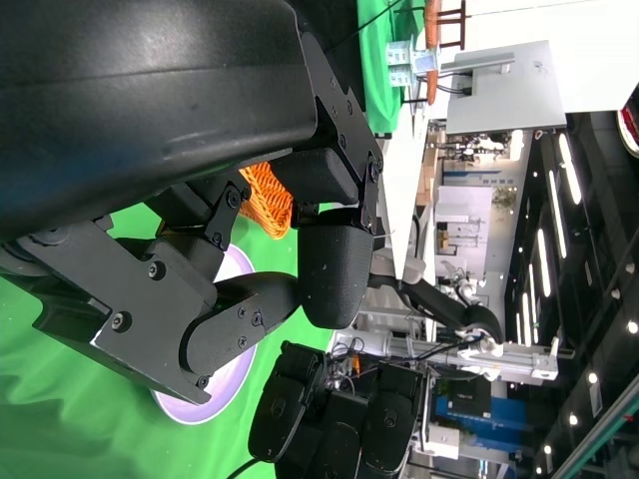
* **which farther the surface at x=409, y=288 vs the surface at x=607, y=278:** The surface at x=607, y=278
* **the surface at x=482, y=153 depth:** 5.57m
* **the surface at x=564, y=161 observed depth:** 5.86m
* **depth reading for the surface at x=534, y=460:** 5.93m
* **depth to the surface at x=507, y=187:** 5.91m
* **the surface at x=571, y=188 distance from lens:** 5.89m
* **straight-line distance the surface at x=571, y=188 to the surface at x=409, y=288:** 5.21m
